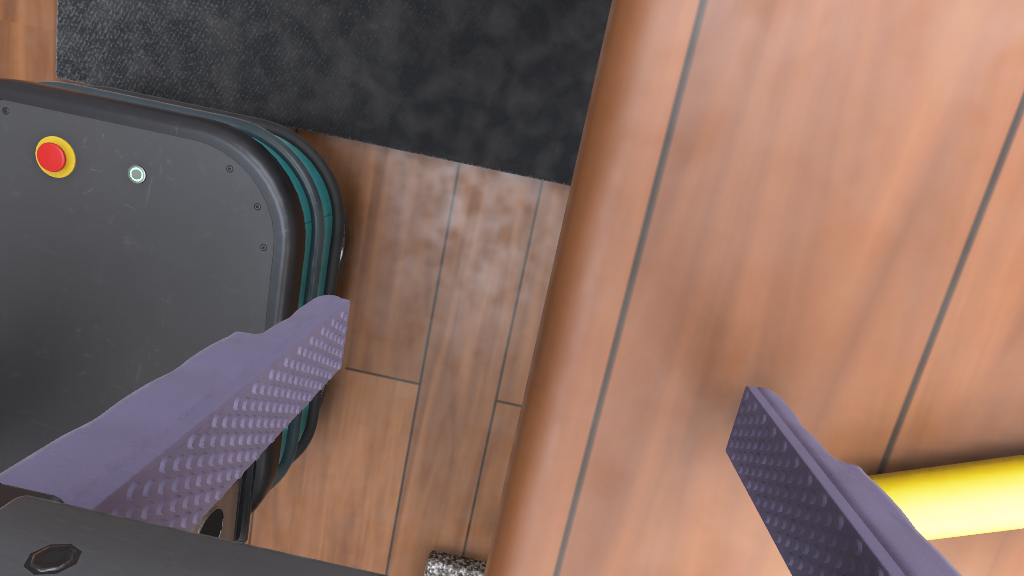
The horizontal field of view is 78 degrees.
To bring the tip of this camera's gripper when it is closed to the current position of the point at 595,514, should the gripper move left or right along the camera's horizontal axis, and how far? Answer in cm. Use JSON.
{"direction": "right", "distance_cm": 2.2}

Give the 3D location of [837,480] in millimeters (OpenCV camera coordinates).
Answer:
(75, 44, 146)

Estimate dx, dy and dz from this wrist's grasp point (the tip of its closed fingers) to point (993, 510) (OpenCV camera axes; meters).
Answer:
(0.141, 0.041, -0.009)

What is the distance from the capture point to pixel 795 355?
0.212 m

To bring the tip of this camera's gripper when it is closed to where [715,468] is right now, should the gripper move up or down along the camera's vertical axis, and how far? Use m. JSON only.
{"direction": "down", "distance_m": 0.035}

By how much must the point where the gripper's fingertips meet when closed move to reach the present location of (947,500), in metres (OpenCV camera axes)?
(0.128, 0.038, -0.007)

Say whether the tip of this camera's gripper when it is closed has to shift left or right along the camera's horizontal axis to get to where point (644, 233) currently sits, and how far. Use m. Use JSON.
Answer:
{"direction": "right", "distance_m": 0.034}

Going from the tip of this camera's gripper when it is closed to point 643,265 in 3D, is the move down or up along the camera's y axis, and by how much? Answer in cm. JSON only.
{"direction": "up", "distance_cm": 3.6}

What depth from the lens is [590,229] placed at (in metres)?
0.209

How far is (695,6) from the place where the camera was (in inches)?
7.44

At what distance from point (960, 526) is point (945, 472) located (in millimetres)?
16

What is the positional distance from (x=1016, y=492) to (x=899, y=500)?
0.112ft

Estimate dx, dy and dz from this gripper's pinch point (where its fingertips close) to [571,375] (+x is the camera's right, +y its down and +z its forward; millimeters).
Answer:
(12, 2, 13)

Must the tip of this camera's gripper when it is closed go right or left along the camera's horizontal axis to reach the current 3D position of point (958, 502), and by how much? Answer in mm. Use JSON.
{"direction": "right", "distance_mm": 131}

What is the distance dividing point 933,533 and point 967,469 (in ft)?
0.079

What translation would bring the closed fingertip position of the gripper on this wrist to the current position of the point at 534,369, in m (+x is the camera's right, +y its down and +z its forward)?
(-0.001, 0.001, 0.026)

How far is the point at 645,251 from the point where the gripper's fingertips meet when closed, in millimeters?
53

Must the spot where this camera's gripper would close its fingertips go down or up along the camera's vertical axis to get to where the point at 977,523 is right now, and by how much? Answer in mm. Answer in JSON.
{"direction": "down", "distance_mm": 45}

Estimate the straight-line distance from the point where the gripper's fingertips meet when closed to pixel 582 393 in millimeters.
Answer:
23

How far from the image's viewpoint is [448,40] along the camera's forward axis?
92.4 cm
